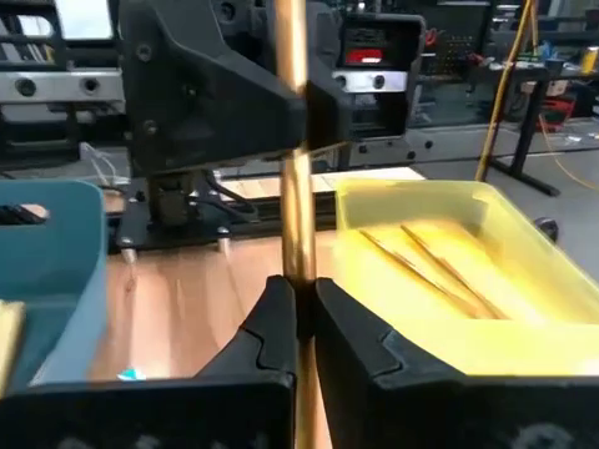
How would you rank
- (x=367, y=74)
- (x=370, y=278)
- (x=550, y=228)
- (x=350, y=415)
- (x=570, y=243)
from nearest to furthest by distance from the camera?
(x=350, y=415) < (x=367, y=74) < (x=370, y=278) < (x=550, y=228) < (x=570, y=243)

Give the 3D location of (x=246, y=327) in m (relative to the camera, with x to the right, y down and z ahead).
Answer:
(-0.010, 0.019, 0.075)

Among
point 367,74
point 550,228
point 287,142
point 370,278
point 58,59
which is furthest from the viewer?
point 550,228

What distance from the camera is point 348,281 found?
16.65 inches

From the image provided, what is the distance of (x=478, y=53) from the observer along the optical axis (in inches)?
83.79

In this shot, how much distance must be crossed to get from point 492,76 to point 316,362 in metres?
2.466

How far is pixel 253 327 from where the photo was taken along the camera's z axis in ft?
0.246

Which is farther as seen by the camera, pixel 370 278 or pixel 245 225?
pixel 245 225

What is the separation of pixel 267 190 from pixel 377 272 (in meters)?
0.229

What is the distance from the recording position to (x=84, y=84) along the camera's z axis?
0.141 m

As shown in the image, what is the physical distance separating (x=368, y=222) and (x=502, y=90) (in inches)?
85.57

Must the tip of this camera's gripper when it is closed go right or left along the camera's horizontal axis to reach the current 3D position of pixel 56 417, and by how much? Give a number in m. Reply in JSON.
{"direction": "left", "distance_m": 0.025}

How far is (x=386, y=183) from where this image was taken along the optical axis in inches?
20.06

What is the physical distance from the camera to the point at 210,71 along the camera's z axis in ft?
0.372

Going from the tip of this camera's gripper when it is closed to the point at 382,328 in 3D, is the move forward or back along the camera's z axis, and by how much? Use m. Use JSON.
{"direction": "back", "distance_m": 0.033}

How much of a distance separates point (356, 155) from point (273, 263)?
9.699 ft

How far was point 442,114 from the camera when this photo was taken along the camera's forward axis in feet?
11.751

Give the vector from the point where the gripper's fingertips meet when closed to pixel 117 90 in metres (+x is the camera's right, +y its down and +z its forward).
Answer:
(-0.071, -0.069, 0.037)

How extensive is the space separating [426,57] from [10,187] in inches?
80.16

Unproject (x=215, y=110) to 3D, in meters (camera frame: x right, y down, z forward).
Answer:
(-0.025, -0.034, 0.118)

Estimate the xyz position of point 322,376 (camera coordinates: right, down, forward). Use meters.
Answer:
(0.005, 0.033, 0.088)

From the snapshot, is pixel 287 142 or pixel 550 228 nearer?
pixel 287 142

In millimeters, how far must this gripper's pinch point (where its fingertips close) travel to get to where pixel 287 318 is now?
31

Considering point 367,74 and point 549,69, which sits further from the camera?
point 549,69

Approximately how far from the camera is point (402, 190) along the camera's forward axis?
0.511 m

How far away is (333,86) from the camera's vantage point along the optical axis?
10.4 cm

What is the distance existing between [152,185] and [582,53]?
3000mm
